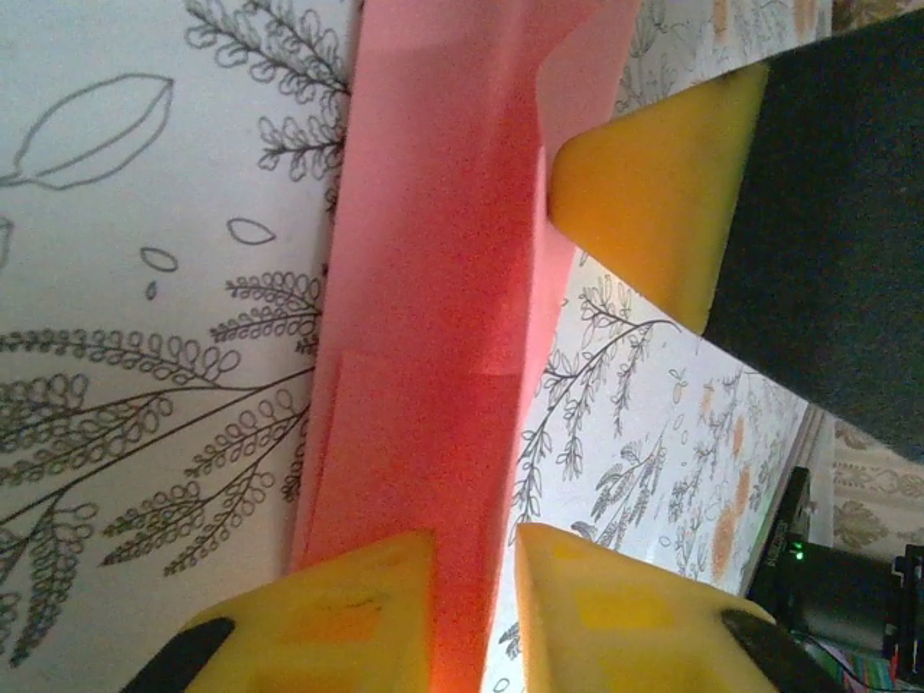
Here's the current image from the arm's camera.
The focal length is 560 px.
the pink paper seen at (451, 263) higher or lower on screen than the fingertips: higher
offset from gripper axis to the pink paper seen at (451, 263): 0.5 centimetres left, 4.2 centimetres up
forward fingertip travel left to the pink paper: 2.7 centimetres
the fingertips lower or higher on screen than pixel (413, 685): higher
